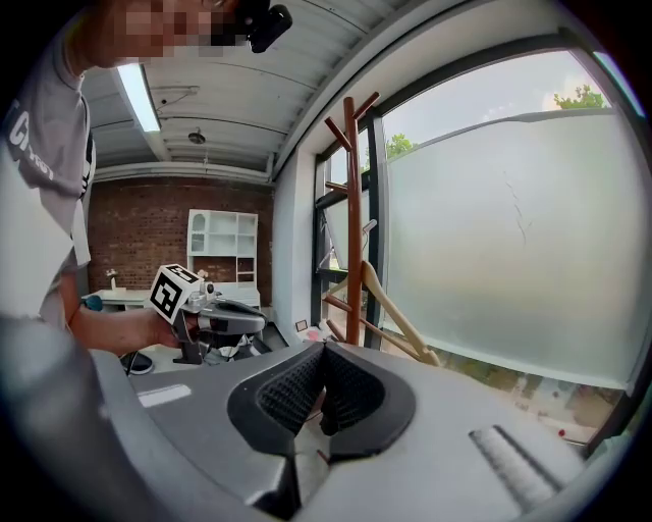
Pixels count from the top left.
> Next: pixel <193, 200> or the stand at pixel <351, 223>, which is closer to the camera?
The stand at pixel <351, 223>
> Which is farther from the spot the photo was taken from, pixel <436, 183> or pixel <221, 157>?
Pixel <221, 157>
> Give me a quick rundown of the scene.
It's a fisheye view of a room with a brick back wall, a white ceiling and big windows on the right, one mostly covered by a frosted panel. A person in a grey top is on the left, with a hand near a device carrying a black and white marker cube. Grey and black gripper hardware fills the bottom of the frame.
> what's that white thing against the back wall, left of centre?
It's a white shelving unit with open compartments.
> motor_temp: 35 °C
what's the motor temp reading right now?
The motor temperature reads 35 °C.
> Guess how far pixel <275, 189> is from the lens. A rough figure will do.
Approx. 2.5 meters
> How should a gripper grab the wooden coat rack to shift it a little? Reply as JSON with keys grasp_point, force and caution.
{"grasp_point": "the upright post, below the top pegs", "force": "firm but moderate", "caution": "move it slowly and keep it upright so it doesn't tip into the window"}
> Not the pixel distance, the real one: how far is pixel <221, 157> from the stand at pixel <351, 223>? A rough figure will do.
Approx. 3.0 meters
